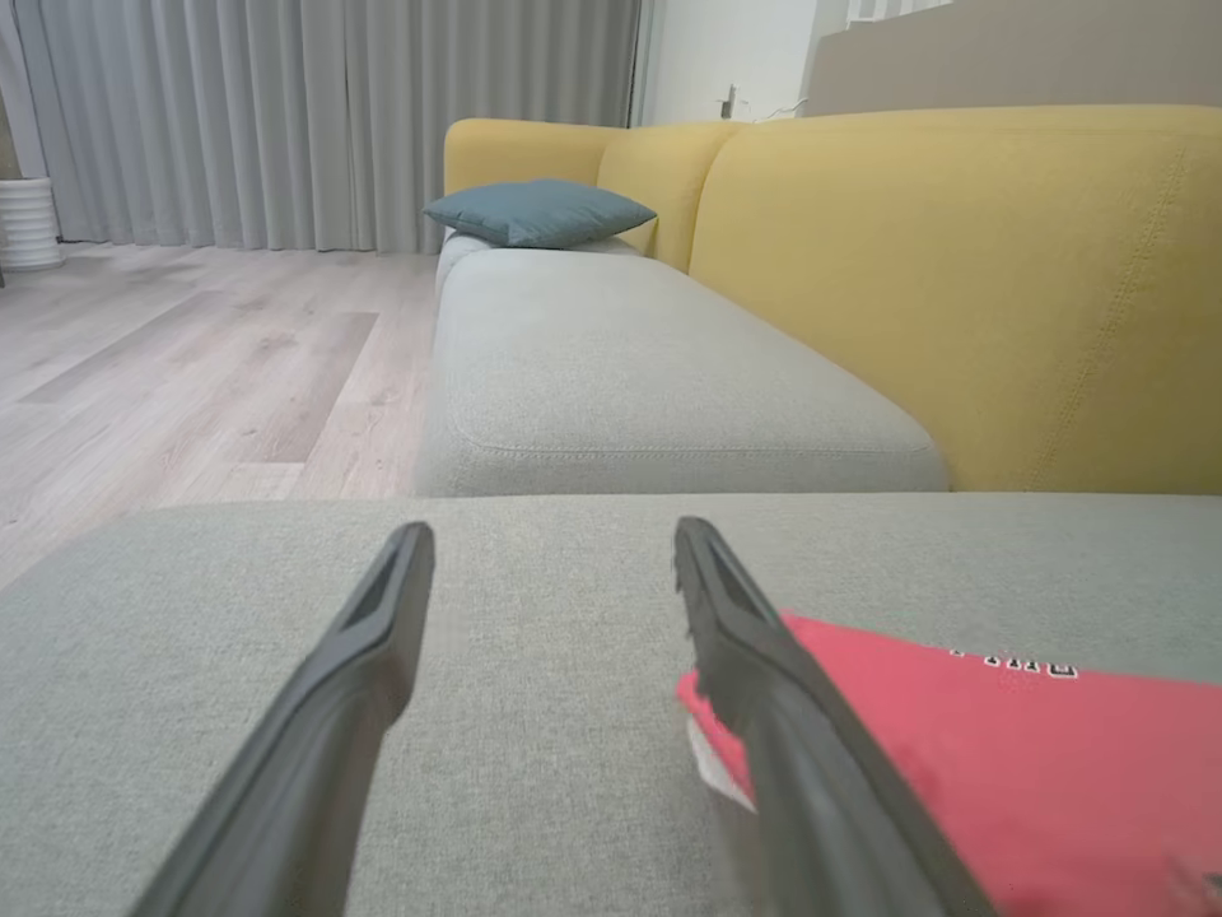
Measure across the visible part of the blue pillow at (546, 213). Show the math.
Physical size ≈ 64.2 cm
Edge pixels: (427, 213), (654, 213)
Size in pixels = 654 − 427 = 227 px
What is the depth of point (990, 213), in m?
0.663
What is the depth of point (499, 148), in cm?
256.3
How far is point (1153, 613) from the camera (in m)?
0.330
